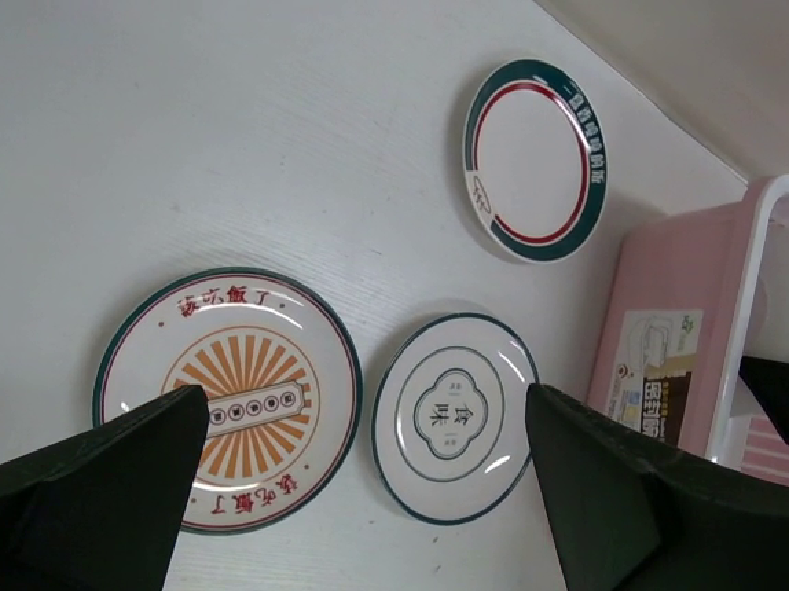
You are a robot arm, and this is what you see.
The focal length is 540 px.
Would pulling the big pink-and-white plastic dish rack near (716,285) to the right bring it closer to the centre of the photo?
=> no
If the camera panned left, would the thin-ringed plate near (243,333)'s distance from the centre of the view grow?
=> no
